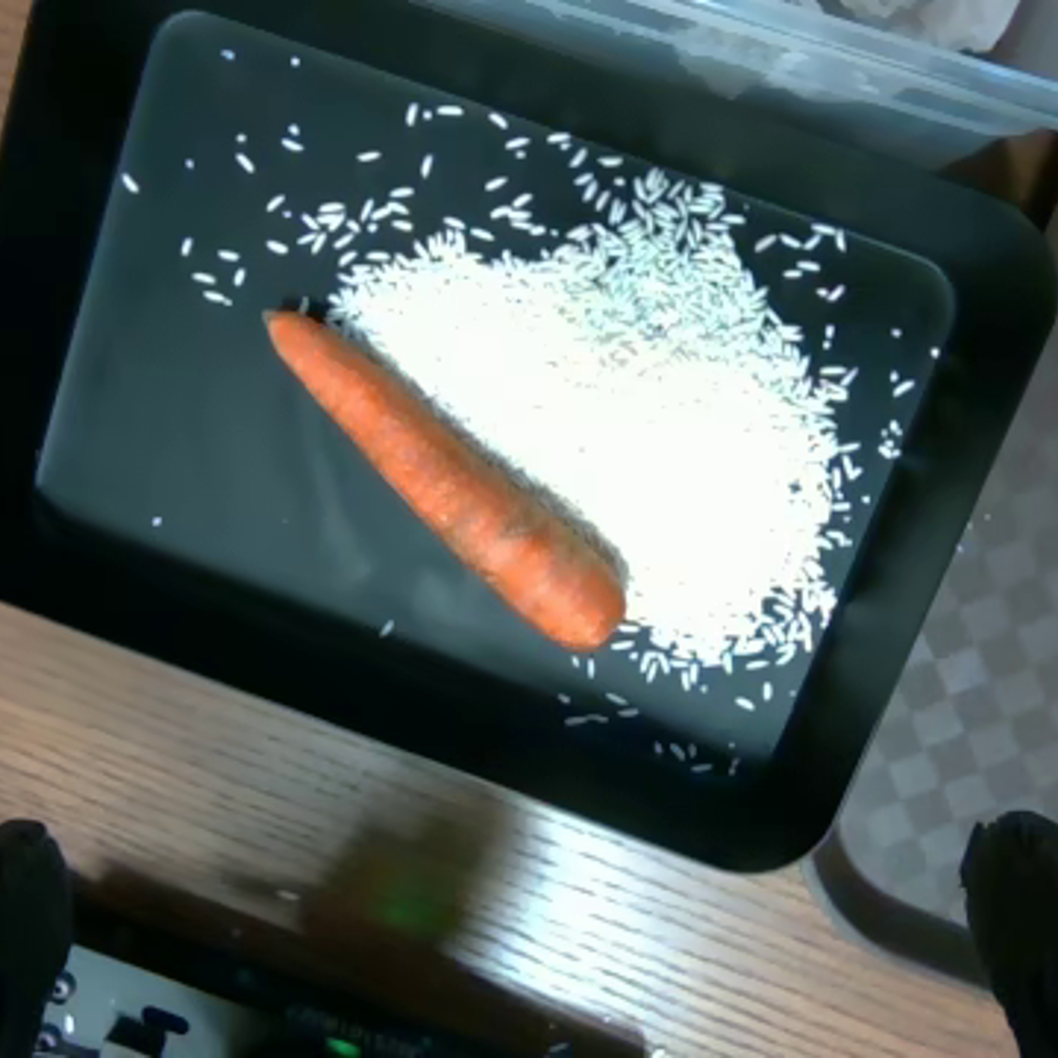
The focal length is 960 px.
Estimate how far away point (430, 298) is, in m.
0.283
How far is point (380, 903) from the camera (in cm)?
31.3
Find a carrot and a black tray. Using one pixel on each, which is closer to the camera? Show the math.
Carrot: at (539, 562), depth ≈ 26.7 cm
Black tray: at (133, 445), depth ≈ 29.9 cm
Compare the depths: 26.7 < 29.9
Closer: carrot
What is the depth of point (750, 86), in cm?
23.3
